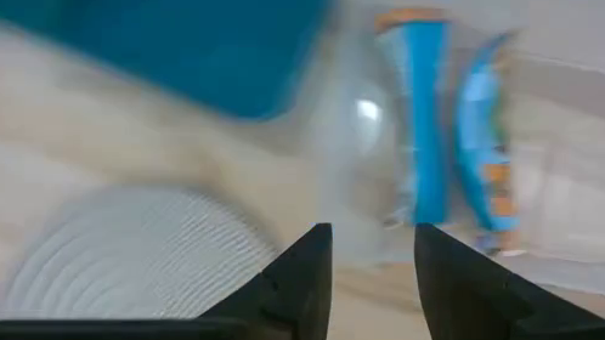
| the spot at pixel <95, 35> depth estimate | 26.6 centimeters |
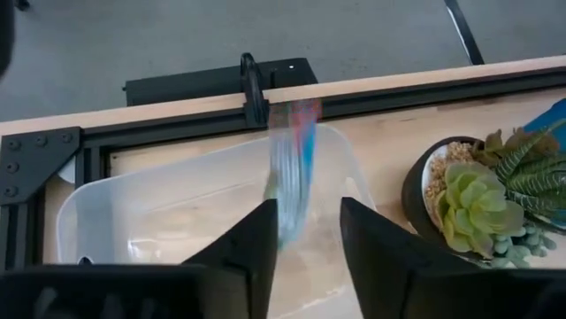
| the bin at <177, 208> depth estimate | 26.4 centimeters |
